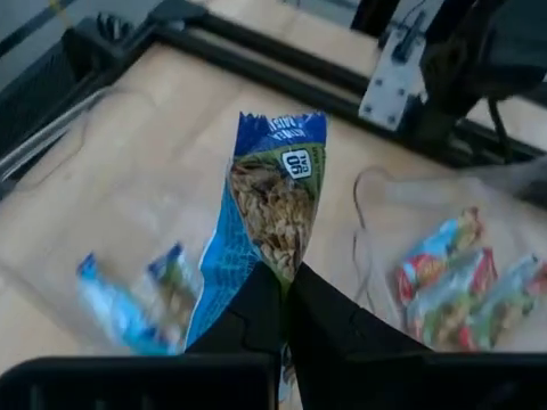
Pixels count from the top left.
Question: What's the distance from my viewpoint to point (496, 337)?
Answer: around 35.5cm

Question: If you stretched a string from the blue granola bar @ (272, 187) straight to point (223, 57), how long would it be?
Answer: around 40.5cm

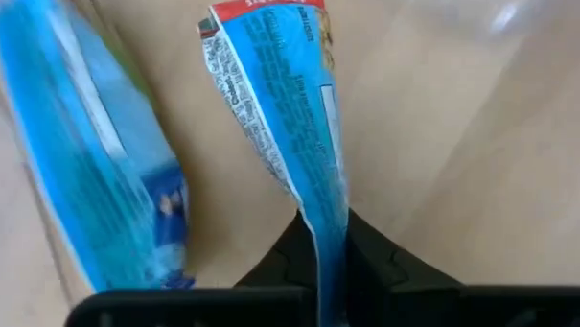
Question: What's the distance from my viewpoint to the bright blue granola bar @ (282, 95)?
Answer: around 8.0cm

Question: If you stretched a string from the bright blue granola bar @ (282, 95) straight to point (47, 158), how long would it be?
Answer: around 8.7cm

